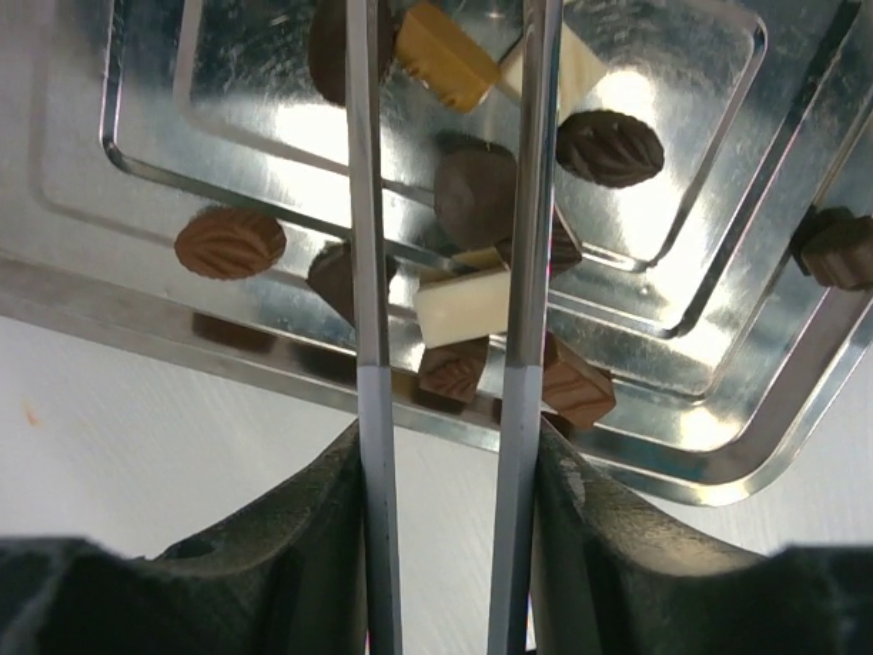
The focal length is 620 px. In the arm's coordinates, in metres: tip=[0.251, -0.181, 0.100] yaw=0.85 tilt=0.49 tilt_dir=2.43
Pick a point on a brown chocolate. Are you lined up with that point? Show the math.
Brown chocolate: pixel (451, 364)
Spot straight below the gripper: (453, 320)
Error right in the image ≈ -0.001 m
Error up in the image ≈ -0.018 m
Image right, in the arm's axes = (cos(yaw), sin(yaw)) = (cos(0.85), sin(0.85)) = (0.660, 0.751)
Image up, in the arm's axes = (-sin(yaw), cos(yaw)) = (-0.751, 0.660)
Move = error right · image right + error up · image up = -0.001 · (0.660, 0.751) + (-0.018) · (-0.751, 0.660) = (0.013, -0.013) m
Target = tip + move = (0.251, -0.181) + (0.013, -0.013) = (0.264, -0.194) m
Length of the move = √(0.013² + (-0.013)²) = 0.018 m
Lined up (within 0.02 m)? 0.018 < 0.02, so yes
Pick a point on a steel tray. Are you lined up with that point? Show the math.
Steel tray: pixel (82, 117)
Spot straight below the gripper: (453, 320)
Error right in the image ≈ -0.122 m
Error up in the image ≈ 0.068 m
Image right, in the arm's axes = (cos(yaw), sin(yaw)) = (cos(0.85), sin(0.85)) = (0.660, 0.751)
Image up, in the arm's axes = (-sin(yaw), cos(yaw)) = (-0.751, 0.660)
Move = error right · image right + error up · image up = -0.122 · (0.660, 0.751) + 0.068 · (-0.751, 0.660) = (-0.132, -0.047) m
Target = tip + move = (0.251, -0.181) + (-0.132, -0.047) = (0.119, -0.228) m
Length of the move = √((-0.132)² + (-0.047)²) = 0.140 m
Lined up (within 0.02 m)? 0.140 ≥ 0.02, so no
